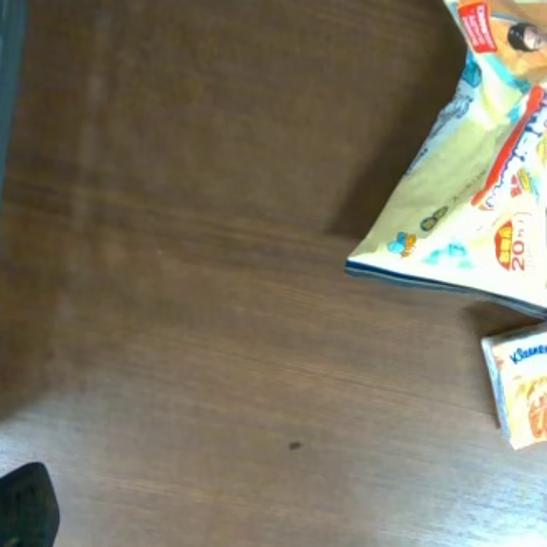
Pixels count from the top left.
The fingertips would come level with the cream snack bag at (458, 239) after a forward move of 9.0 in.
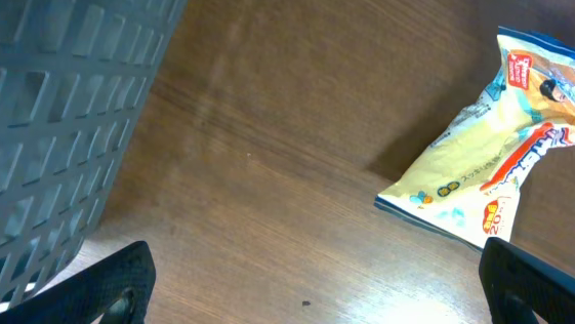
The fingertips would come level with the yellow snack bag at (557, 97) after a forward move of 6.0 in.
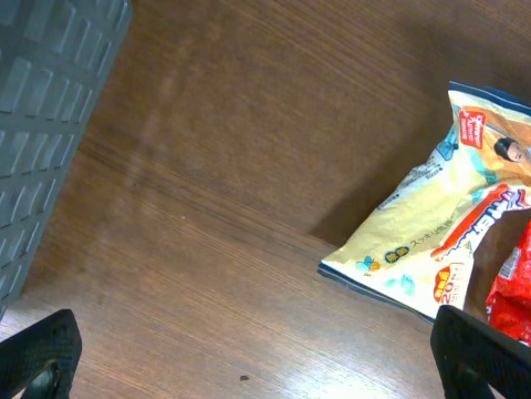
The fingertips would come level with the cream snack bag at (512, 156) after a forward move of 6.1 in.
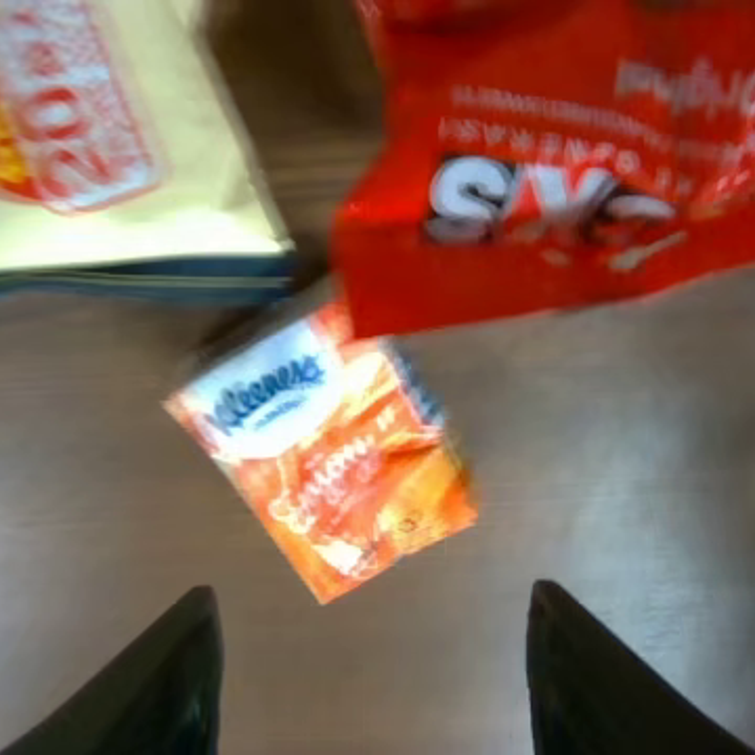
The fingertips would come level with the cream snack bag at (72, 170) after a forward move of 2.4 in.
